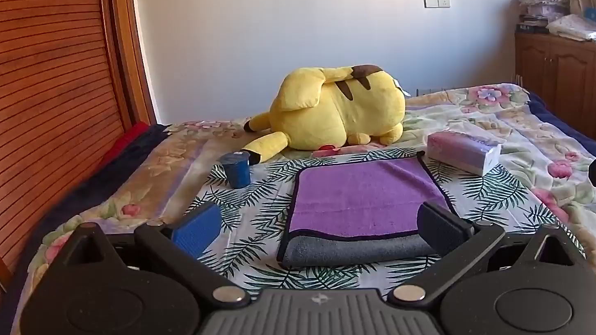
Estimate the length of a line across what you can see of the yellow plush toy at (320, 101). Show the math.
Physical size ≈ 21.0 cm
Opposite edges: (316, 68), (327, 145)
Size in pixels = √((327 - 316)² + (145 - 68)²) = 78 px
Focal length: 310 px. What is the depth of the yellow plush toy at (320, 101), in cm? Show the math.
Depth = focal length · physical size / size in pixels = 310 · 21.0 / 78 = 83.5 cm
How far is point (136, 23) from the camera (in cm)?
160.8
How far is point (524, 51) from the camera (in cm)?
159.1
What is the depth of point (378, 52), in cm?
174.6
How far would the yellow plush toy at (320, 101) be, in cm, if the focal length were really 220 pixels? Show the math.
Depth = focal length · physical size / size in pixels = 220 · 21.0 / 78 = 59.2 cm
